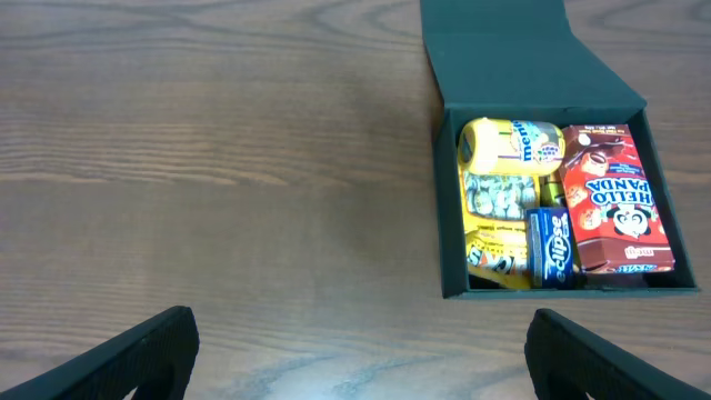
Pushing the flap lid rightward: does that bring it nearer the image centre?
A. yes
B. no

B.

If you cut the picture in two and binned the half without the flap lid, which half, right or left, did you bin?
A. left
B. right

A.

